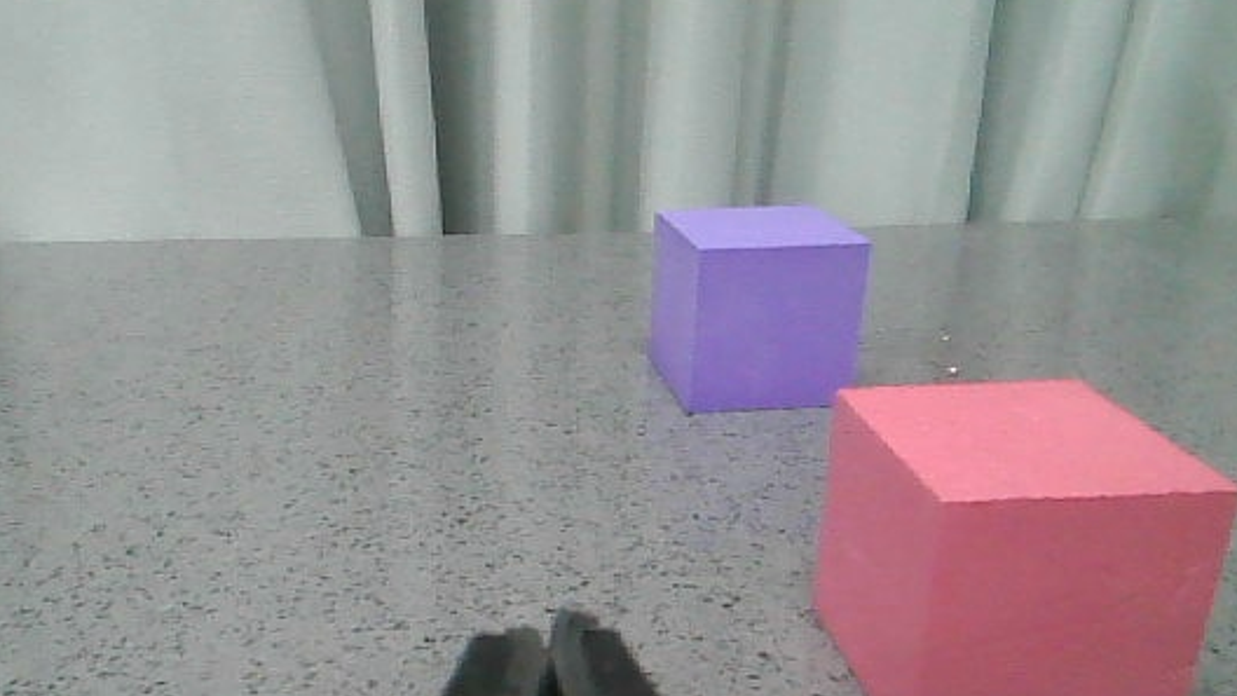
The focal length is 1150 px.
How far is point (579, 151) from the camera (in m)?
0.672
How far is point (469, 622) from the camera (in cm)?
28.4
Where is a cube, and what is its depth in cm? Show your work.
Location: (1024, 544)
Endpoints: (818, 565), (1221, 565)
Span in pixels = 1221 - 818 = 403 px
Real span: about 8.4 cm
Distance from the camera = focal length * real span / span in pixels = 1150 * 8.4 / 403 = 24.0 cm
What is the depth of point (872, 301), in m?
0.535
